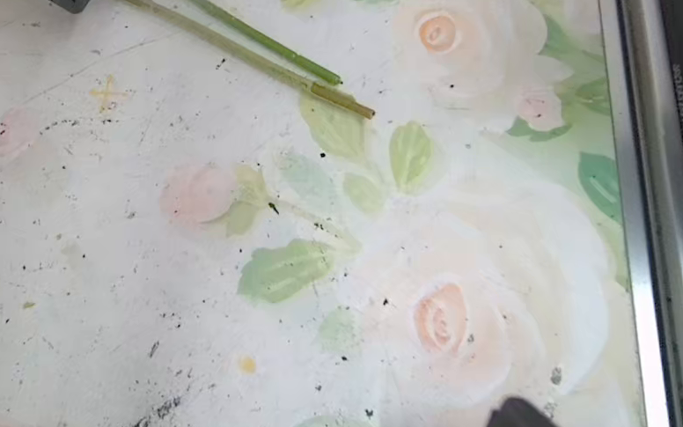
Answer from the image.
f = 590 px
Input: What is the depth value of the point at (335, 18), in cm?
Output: 36.4
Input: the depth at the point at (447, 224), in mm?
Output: 329
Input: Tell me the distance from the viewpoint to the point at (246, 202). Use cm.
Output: 33.1
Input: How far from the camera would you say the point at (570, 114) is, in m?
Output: 0.347
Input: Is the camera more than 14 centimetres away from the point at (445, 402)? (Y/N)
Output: Y
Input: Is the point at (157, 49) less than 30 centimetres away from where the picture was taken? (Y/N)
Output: N
